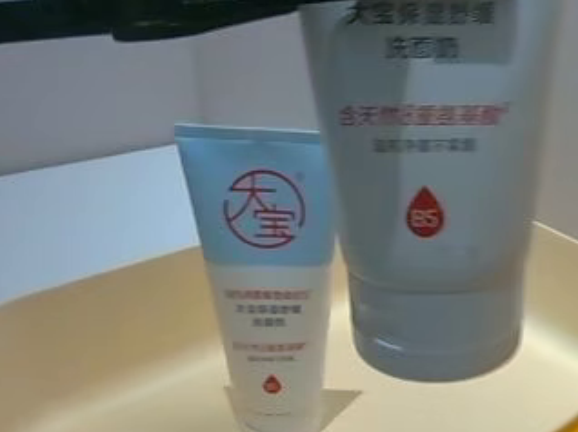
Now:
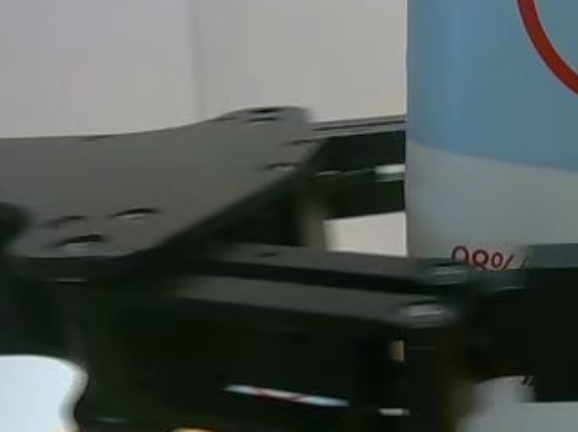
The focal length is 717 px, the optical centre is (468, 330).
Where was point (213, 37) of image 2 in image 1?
out of view
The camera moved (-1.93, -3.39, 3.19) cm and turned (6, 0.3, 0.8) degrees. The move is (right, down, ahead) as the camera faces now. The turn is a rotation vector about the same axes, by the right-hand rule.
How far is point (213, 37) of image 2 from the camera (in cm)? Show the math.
Match in image 1: out of view, so can't triangulate
Depth ≈ 63.9 cm
